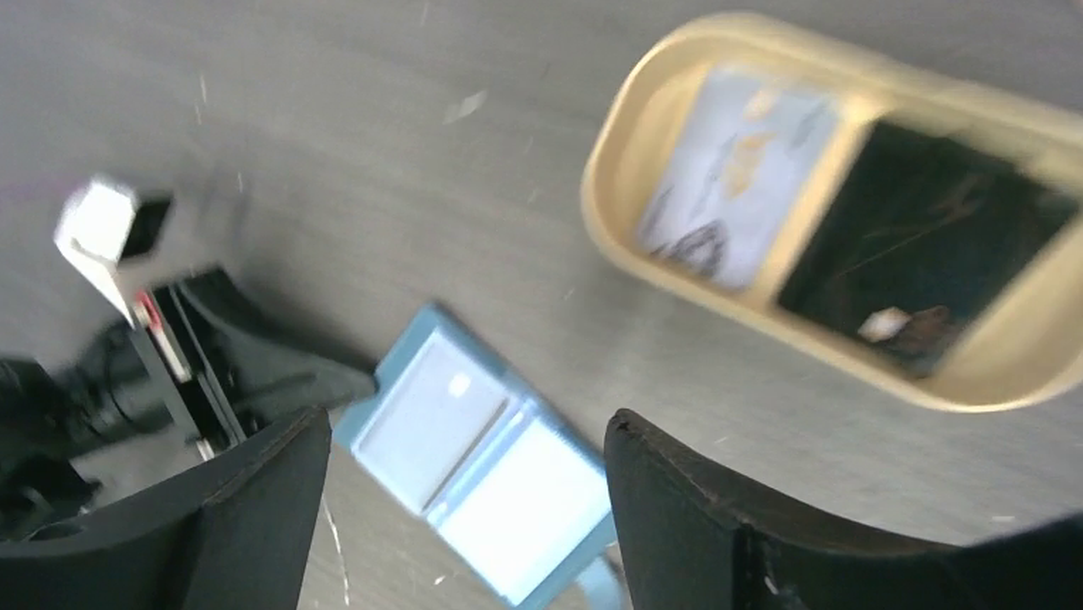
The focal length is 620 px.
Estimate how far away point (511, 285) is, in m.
0.327
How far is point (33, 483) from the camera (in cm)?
34.9
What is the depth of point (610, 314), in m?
0.308
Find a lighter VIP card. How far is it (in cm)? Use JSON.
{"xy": [759, 126], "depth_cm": 26.4}
